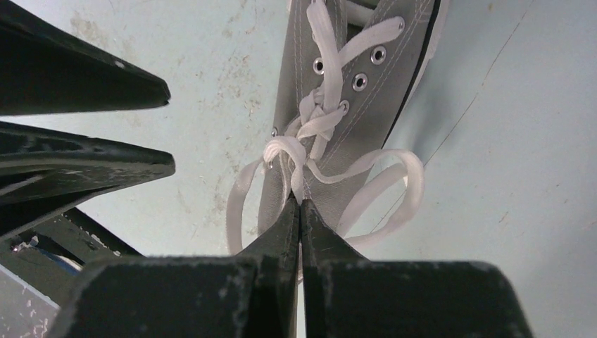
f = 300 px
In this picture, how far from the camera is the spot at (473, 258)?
22.9 cm
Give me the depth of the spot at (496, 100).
19.4 cm
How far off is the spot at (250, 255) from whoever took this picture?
8.0 cm
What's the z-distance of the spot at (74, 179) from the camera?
9.3 cm
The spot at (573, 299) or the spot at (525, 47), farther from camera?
The spot at (573, 299)
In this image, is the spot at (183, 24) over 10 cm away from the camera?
Yes
